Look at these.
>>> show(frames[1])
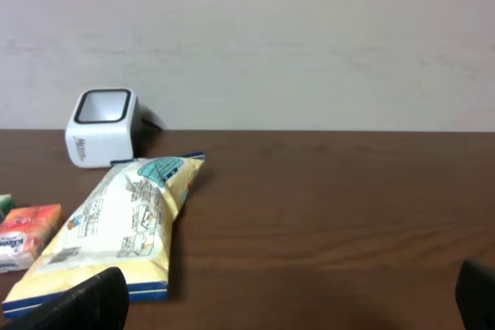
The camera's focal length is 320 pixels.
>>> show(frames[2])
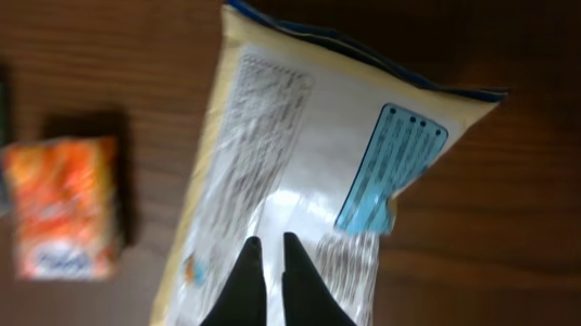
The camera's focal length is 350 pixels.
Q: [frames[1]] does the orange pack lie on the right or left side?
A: left
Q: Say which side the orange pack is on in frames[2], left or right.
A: left
